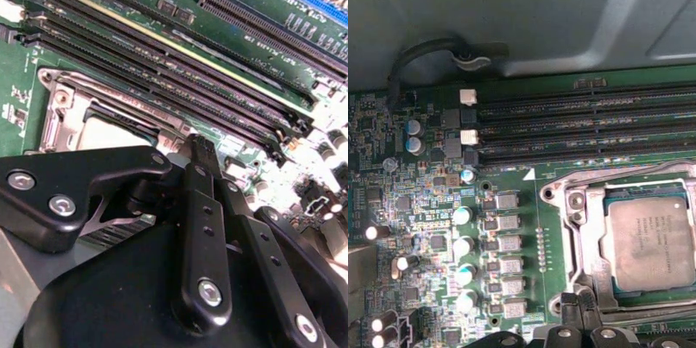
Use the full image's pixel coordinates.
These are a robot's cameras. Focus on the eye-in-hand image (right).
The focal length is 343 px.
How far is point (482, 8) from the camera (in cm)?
12.6
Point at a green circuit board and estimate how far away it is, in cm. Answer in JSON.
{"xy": [530, 227], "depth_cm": 17.4}
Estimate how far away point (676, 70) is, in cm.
18.5
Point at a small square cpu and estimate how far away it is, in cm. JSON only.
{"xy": [653, 242], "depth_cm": 16.4}
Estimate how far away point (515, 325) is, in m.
0.167
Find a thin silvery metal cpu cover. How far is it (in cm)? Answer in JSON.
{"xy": [660, 184], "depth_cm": 17.3}
